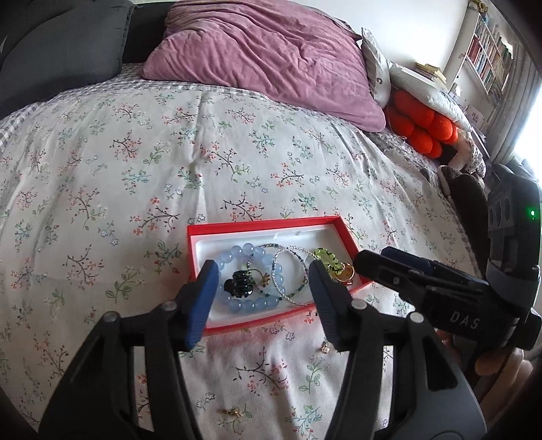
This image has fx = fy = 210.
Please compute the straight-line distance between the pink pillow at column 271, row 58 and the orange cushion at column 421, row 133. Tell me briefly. Best guess: 688 mm.
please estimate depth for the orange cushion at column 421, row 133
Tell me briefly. Somewhere near 648 mm.
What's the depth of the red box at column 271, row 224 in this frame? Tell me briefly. Maybe 210 mm.
